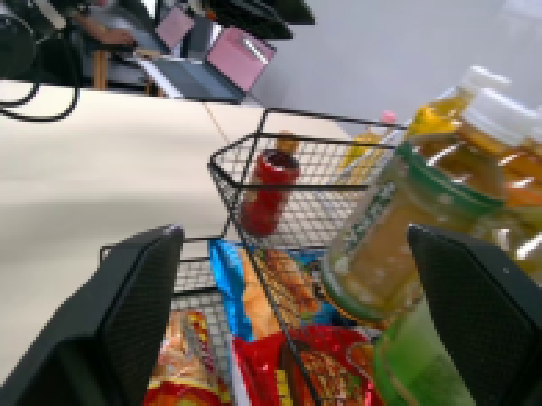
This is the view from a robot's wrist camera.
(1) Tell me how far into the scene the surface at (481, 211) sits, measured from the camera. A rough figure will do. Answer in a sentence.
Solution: The surface at (481, 211) lies at roughly 6 inches from the camera.
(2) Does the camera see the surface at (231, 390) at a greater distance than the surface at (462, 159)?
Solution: Yes.
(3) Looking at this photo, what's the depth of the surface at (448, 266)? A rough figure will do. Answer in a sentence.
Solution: From the viewpoint of this photo, the surface at (448, 266) is 3 inches away.
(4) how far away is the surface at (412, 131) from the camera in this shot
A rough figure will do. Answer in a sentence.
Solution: In this image, the depth of the surface at (412, 131) is roughly 10 inches.
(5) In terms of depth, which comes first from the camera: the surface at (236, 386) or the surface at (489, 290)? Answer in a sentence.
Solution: Of the two, the surface at (236, 386) and the surface at (489, 290), the one nearest the camera is the surface at (489, 290).
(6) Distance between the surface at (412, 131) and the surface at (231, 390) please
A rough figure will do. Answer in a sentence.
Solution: The distance separating the surface at (412, 131) and the surface at (231, 390) is roughly 11 inches.
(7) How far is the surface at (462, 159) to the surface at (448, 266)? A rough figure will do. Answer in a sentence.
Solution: The estimated distance from the surface at (448, 266) to the surface at (462, 159) is 4 inches.
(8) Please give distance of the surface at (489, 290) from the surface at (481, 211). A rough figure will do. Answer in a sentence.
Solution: A string stretched from the surface at (489, 290) to the surface at (481, 211) would measure 4 inches.
